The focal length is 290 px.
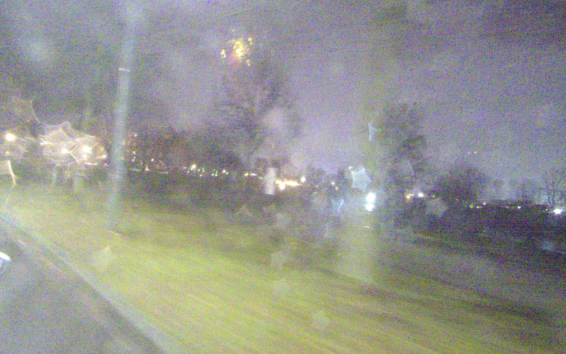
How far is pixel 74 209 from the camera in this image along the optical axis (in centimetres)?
846

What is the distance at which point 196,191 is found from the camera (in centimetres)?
1982

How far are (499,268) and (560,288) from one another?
1181 mm

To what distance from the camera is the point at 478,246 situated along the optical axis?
9.61m

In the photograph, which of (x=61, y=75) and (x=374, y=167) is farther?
(x=61, y=75)

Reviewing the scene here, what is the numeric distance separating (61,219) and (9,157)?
9548 centimetres

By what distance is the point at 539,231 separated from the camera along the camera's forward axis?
40.9ft

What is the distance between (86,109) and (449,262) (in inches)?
463

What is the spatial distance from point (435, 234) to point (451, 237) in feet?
2.47

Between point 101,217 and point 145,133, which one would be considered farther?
point 145,133

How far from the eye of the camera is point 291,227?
942 cm

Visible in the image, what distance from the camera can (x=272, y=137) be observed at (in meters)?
17.2

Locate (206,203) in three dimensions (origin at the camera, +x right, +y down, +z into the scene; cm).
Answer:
(-371, 84, 1385)

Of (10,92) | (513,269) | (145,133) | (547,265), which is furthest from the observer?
(145,133)

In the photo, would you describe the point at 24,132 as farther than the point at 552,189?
No

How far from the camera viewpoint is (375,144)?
3919 mm

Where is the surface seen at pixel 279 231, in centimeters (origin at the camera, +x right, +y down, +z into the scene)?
(-14, 130, 846)

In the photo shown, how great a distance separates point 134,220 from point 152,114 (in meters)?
4.64

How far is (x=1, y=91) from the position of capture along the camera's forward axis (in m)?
15.5

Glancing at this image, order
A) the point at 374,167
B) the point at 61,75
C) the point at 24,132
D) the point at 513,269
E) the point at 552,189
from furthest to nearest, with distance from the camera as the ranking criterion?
the point at 552,189, the point at 24,132, the point at 61,75, the point at 513,269, the point at 374,167

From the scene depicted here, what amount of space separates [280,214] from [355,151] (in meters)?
8.46

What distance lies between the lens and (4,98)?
13388 millimetres

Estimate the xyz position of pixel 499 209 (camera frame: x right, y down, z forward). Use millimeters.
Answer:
(11076, 1238, 14954)
